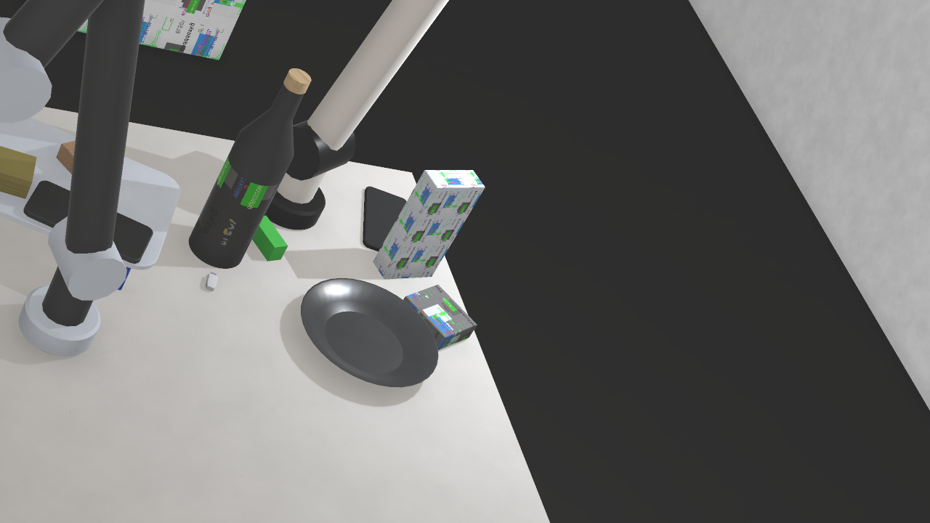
1. I'd like to know which is nearer the camera: the bottle or the phone seen at (379, 216). Answer in a sentence.
That would be the bottle.
2. How broad is the bottle? Tell me briefly.
About 0.07 m, judging by the image.
3. how far is it the bottle seen at (248, 179) to the block seen at (269, 240)
Answer in a sentence.
That's roughly 0.16 m.
